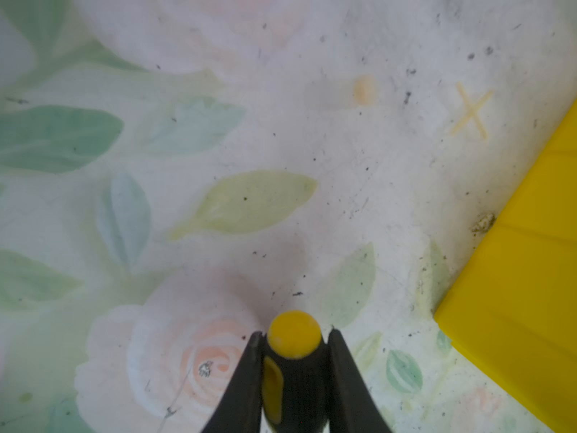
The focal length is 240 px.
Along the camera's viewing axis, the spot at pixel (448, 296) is 5.4 inches out.
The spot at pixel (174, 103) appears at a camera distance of 3.8 inches.
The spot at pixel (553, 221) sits 4.3 inches from the camera.
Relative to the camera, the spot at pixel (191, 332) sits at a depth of 4.5 inches.
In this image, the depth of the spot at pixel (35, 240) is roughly 3.7 inches.
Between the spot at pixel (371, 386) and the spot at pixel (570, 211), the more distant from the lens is the spot at pixel (371, 386).
